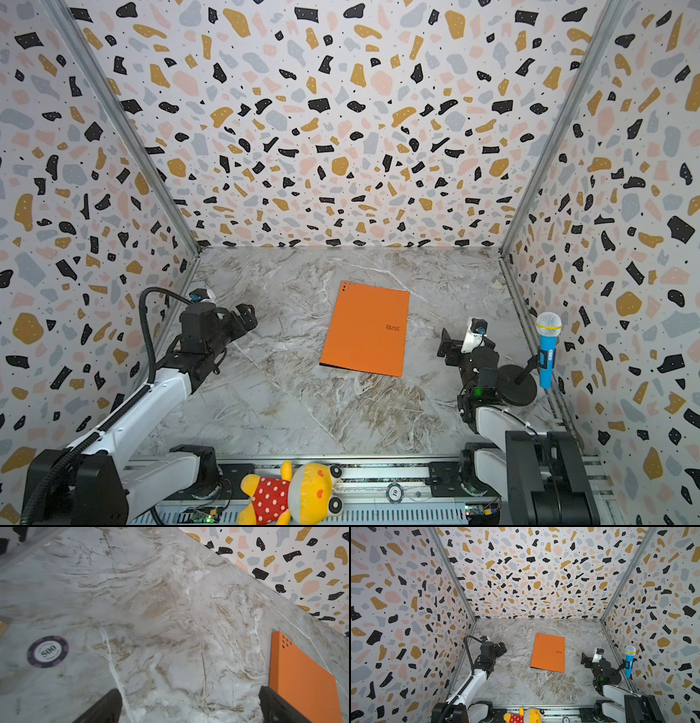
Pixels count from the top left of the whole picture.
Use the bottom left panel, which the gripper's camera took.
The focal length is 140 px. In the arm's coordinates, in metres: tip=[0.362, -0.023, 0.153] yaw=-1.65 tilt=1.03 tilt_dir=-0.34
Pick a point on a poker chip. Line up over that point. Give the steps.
Poker chip: at (48, 651)
Going straight down, the gripper lands at: (151, 700)
Offset right in the picture: about -0.143 m
Offset up in the picture: about 0.054 m
Picture right, in the arm's axes = (cos(yaw), sin(yaw)) = (cos(-1.65), sin(-1.65)) = (-0.079, -0.997)
Picture up, in the arm's axes = (-sin(yaw), cos(yaw)) = (0.997, -0.079)
Move = offset right * picture right + offset up * picture up = -0.143 * (-0.079, -0.997) + 0.054 * (0.997, -0.079) = (0.065, 0.138) m
Goal = tip + move = (0.362, -0.023) + (0.065, 0.138) = (0.427, 0.115) m
Distance to move = sqrt(0.065^2 + 0.138^2) = 0.153 m
Lined up before moving (within 0.02 m)? 0.153 >= 0.02, so no
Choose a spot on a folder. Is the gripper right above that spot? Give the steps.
Folder: at (304, 687)
Going straight down, the gripper lands at: (151, 700)
Offset right in the picture: about 0.363 m
Offset up in the picture: about 0.024 m
Picture right, in the arm's axes = (cos(yaw), sin(yaw)) = (cos(-1.65), sin(-1.65)) = (-0.079, -0.997)
Picture up, in the arm's axes = (-sin(yaw), cos(yaw)) = (0.997, -0.079)
Move = offset right * picture right + offset up * picture up = 0.363 * (-0.079, -0.997) + 0.024 * (0.997, -0.079) = (-0.005, -0.364) m
Goal = tip + move = (0.362, -0.023) + (-0.005, -0.364) = (0.357, -0.387) m
Distance to move = sqrt((-0.005)^2 + (-0.364)^2) = 0.364 m
Lined up (within 0.02 m)? 0.364 >= 0.02, so no
